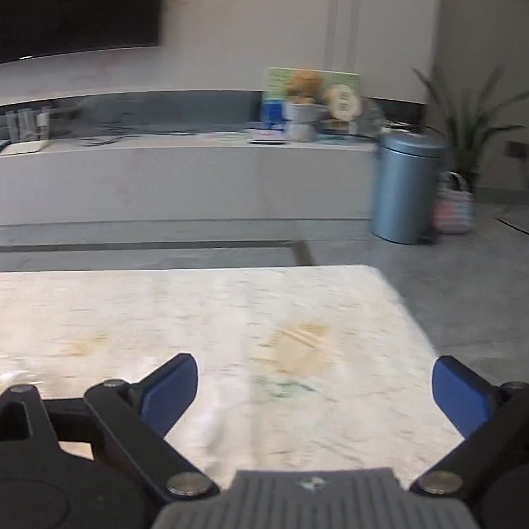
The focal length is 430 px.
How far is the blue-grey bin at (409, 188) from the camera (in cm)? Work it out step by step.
Real span ~ 23.1 cm
Edge pixels: (375, 185), (438, 191)
Span in the image = sqrt((438 - 375)**2 + (191 - 185)**2) = 63 px
Depth = focal length * real span / span in the image = 430 * 23.1 / 63 = 157.7 cm
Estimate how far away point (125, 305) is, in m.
0.414
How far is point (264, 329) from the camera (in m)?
0.403
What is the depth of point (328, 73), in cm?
162.7
